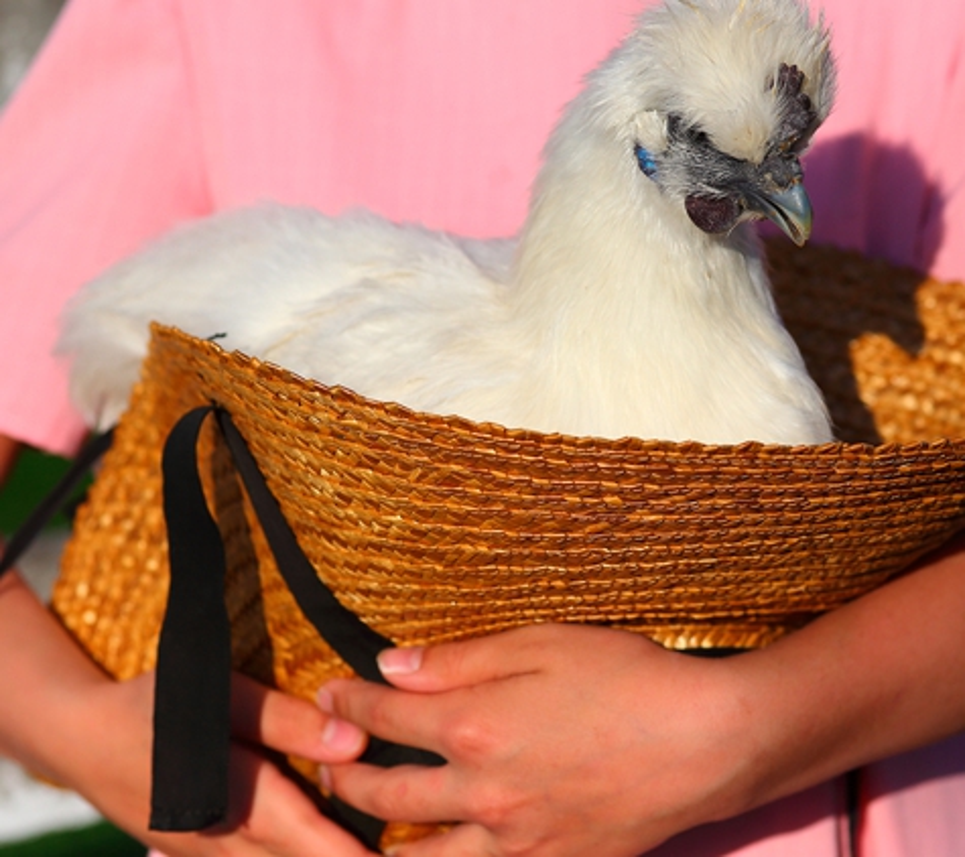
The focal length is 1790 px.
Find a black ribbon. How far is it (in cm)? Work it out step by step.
Location: (212, 646)
Opposite edges: (212, 407), (224, 817)
Size in the image = √((224 − 212)² + (817 − 407)²) = 410 px
Real size ≈ 16.5 cm
Distance = focal length × real size ÷ size in the image = 1790 × 16.5 ÷ 410 = 72.0 cm
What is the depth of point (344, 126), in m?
0.883
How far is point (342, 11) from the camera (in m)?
0.883
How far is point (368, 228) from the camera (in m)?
0.827
